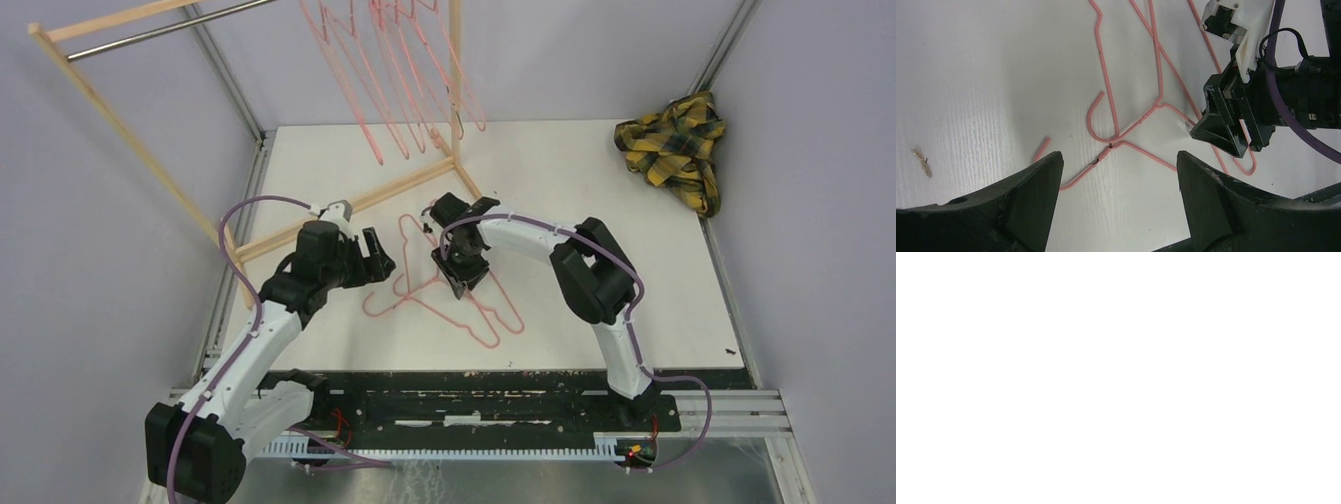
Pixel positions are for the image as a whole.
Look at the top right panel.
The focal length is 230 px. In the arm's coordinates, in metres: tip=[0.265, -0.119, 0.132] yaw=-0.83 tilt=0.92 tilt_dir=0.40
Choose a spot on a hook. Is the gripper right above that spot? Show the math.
Hook: pixel (1089, 119)
Where the gripper would land: (1078, 139)
Offset right in the image: about 0.014 m
Offset up in the image: about 0.024 m
Image right, in the arm's axes = (cos(yaw), sin(yaw)) = (cos(-0.83), sin(-0.83)) = (0.675, -0.738)
Image up, in the arm's axes = (-sin(yaw), cos(yaw)) = (0.738, 0.675)
Move = offset right * image right + offset up * image up = 0.014 * (0.675, -0.738) + 0.024 * (0.738, 0.675) = (0.027, 0.006) m
Goal = tip + move = (0.265, -0.119) + (0.027, 0.006) = (0.292, -0.113) m
Distance to move = sqrt(0.027^2 + 0.006^2) = 0.028 m
Lined up (within 0.02 m)? 0.028 >= 0.02, so no
